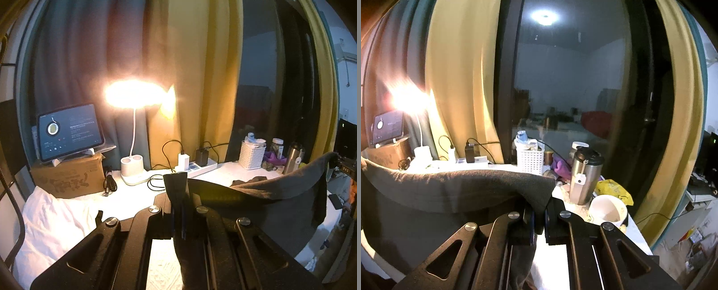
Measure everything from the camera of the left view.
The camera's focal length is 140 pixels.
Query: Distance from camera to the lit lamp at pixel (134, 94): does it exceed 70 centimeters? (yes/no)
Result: no
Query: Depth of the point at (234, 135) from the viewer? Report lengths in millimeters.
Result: 607 millimeters
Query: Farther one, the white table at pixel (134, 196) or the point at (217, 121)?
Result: the point at (217, 121)
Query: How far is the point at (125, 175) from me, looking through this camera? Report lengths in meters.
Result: 0.492 meters
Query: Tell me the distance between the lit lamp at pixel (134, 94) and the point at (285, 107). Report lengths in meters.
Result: 1.112 meters
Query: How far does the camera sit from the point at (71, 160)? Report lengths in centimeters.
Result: 32.5 centimeters
